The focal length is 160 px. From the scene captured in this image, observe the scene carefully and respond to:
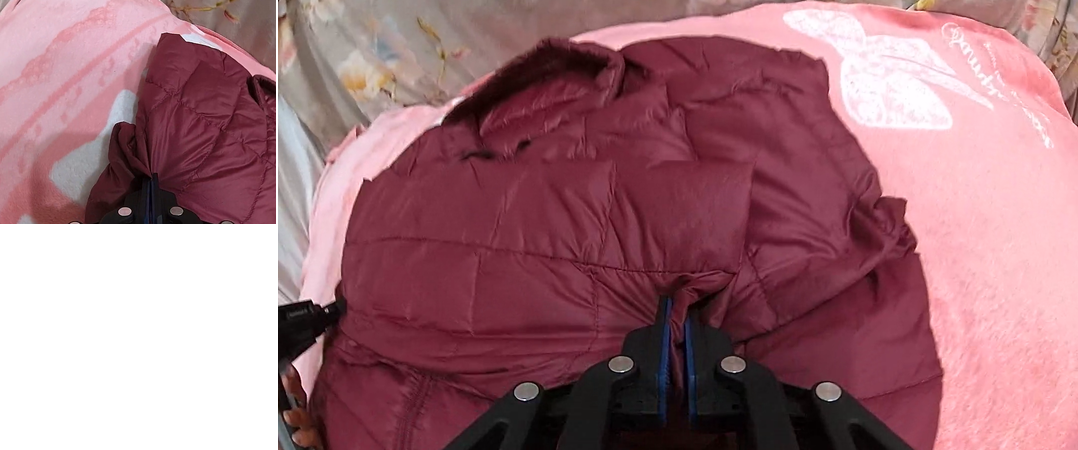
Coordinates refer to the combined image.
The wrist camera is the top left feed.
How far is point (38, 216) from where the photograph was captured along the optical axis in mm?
80

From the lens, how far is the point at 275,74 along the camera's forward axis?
325 mm

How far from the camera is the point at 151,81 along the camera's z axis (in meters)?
0.157

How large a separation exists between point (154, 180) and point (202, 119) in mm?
76

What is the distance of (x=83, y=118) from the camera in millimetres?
143

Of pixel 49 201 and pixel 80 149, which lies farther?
pixel 80 149

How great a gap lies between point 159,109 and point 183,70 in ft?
0.227

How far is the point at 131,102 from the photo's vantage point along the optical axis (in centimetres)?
16.8

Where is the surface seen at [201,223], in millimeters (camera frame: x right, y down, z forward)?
(28, 49, 55)

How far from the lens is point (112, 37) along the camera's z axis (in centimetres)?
21.1

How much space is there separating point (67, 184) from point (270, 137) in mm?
222

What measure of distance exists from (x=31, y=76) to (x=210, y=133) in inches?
7.96

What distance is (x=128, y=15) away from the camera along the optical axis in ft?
0.776

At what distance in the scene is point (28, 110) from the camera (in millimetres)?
135

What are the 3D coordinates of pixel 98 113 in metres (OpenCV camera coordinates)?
(-0.037, 0.001, 0.150)

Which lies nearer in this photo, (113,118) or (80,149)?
(80,149)

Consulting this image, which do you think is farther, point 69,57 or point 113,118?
point 69,57

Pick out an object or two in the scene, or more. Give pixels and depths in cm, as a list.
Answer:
- pink blanket (46, 74): 16.3 cm
- white tag (192, 38): 29.7 cm
- quilted maroon jacket (229, 134): 13.8 cm
